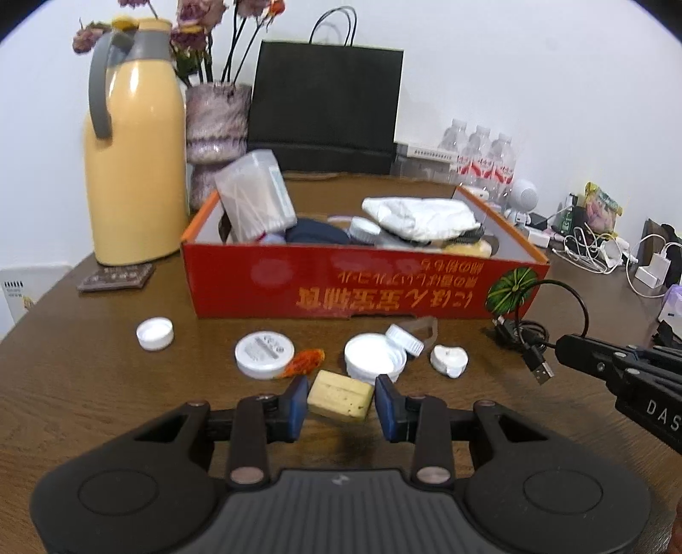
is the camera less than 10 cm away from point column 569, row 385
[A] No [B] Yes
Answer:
[A] No
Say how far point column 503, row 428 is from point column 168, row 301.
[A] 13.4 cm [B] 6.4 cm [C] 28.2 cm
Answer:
[C] 28.2 cm
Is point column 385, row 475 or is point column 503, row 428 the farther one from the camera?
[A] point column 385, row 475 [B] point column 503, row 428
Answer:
[B] point column 503, row 428
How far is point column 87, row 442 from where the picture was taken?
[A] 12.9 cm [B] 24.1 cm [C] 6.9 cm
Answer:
[A] 12.9 cm
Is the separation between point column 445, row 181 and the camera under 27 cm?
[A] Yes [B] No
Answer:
[B] No
